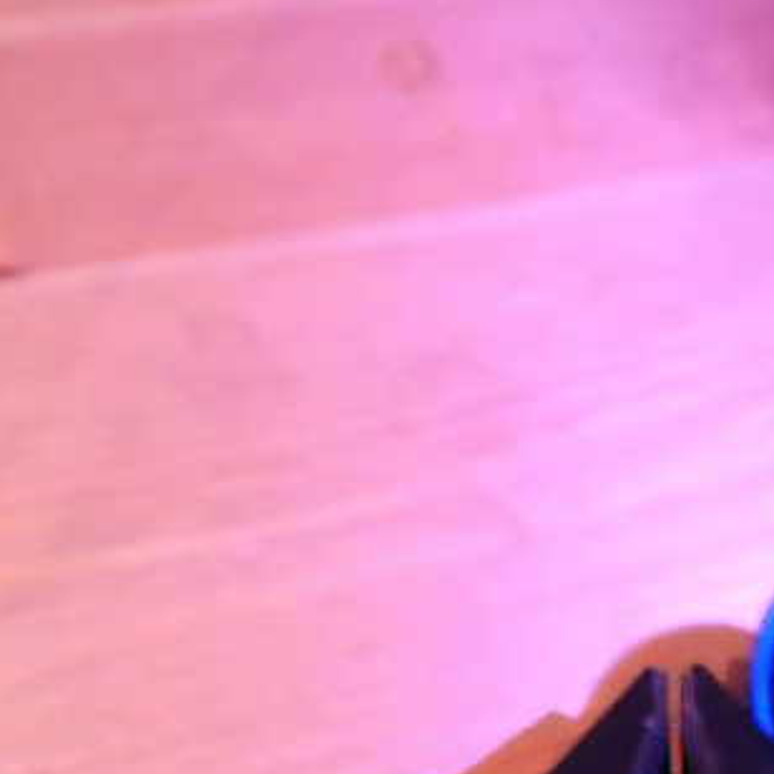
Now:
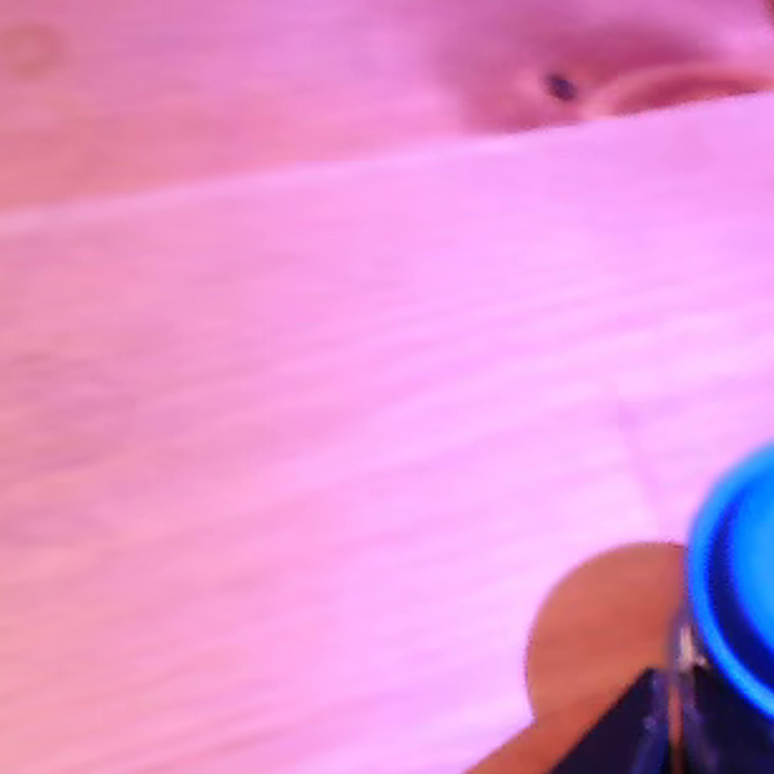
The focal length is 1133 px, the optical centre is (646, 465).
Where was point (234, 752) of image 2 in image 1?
hidden
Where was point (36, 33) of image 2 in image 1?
[414, 51]
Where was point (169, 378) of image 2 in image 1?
[555, 375]
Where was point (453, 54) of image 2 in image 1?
out of view
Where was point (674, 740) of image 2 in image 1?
on the gripper
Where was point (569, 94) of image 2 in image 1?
out of view
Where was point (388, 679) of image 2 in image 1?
hidden
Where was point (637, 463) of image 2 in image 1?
out of view
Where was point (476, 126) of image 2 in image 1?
out of view
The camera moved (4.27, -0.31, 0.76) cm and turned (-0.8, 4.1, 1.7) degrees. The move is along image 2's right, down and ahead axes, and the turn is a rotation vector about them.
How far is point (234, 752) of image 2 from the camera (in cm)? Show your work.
Match in image 1: hidden, so can't triangulate
Depth by eye: about 14.9 cm
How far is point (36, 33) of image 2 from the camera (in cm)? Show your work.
Match in image 1: (414, 51)
Lens distortion: small
Without the rotation = (414, 51) rotated by (0.8, -4.1, -1.7) degrees = (314, 34)
Shift in x = 314 - 36 = 278 px
Pixels from centre = 314 - 646 = -332 px
Depth = (focal length * move right - pixels from centre * move ahead) / shift = (1133 * 4.27 - (-332) * 0.76) / 278 = (4837.91 - (-252.32)) / 278 = 5090.23 / 278 = 18.3 cm
